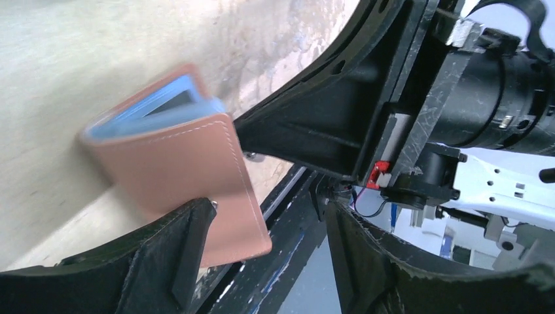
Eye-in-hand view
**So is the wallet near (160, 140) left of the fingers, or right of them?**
The answer is left.

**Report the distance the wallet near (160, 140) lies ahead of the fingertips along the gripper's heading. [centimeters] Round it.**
About 1 centimeter along the axis.

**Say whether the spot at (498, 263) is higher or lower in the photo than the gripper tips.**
The spot at (498, 263) is lower in the photo.

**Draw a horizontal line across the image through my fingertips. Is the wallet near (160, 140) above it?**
Yes.

